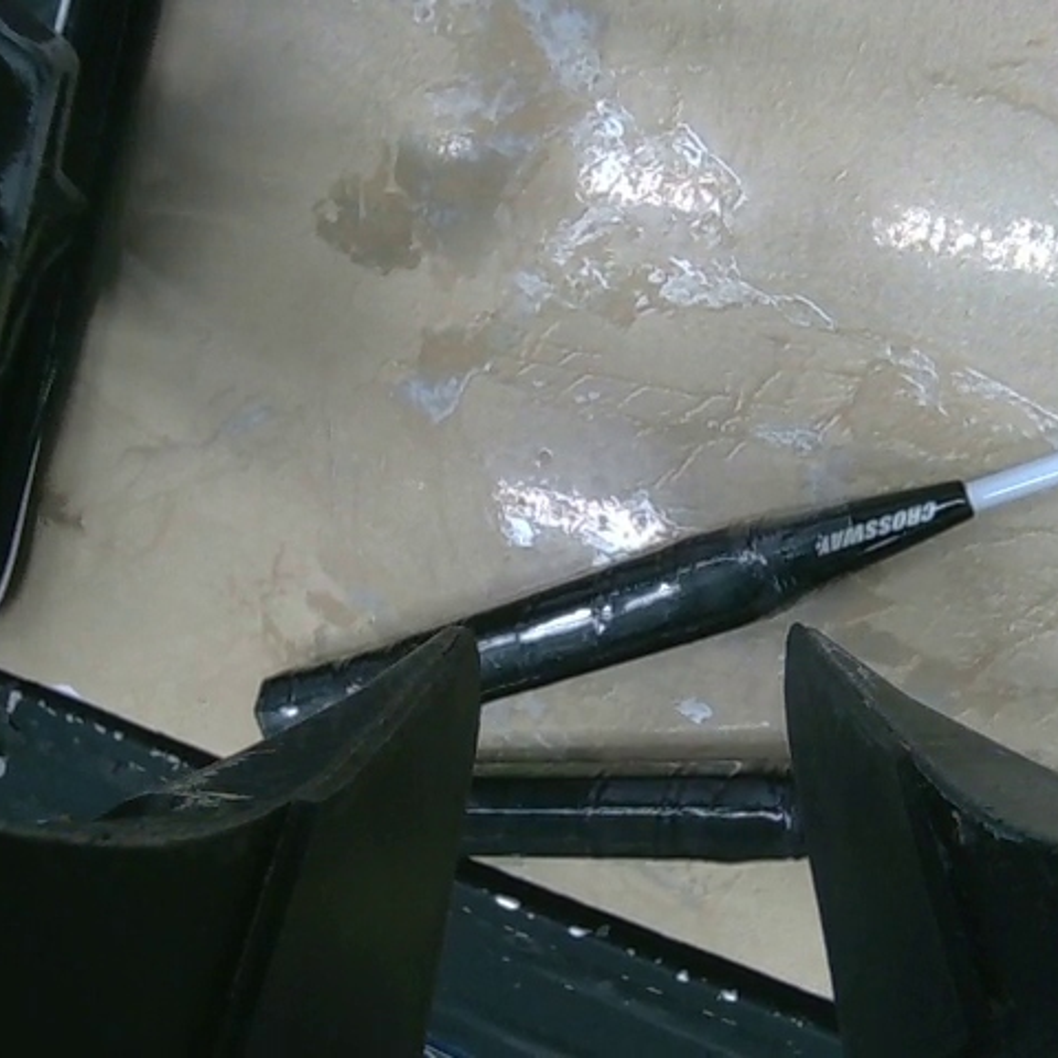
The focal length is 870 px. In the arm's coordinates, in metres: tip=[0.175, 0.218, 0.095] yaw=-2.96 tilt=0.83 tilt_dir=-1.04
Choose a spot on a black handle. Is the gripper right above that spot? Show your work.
Black handle: pixel (704, 585)
Where the gripper would land: (721, 591)
Offset right in the image ≈ -0.005 m
Offset up in the image ≈ 0.001 m
Image right, in the arm's axes = (cos(yaw), sin(yaw)) = (cos(-2.96), sin(-2.96)) = (-0.984, -0.181)
Image up, in the arm's axes = (-sin(yaw), cos(yaw)) = (0.181, -0.984)
Move = offset right · image right + offset up · image up = -0.005 · (-0.984, -0.181) + 0.001 · (0.181, -0.984) = (0.005, 0.000) m
New position = tip + move = (0.175, 0.218) + (0.005, 0.000) = (0.180, 0.218) m
Distance to move = √(0.005² + 0.000²) = 0.005 m
Lined up (within 0.02 m)? 0.005 < 0.02, so yes
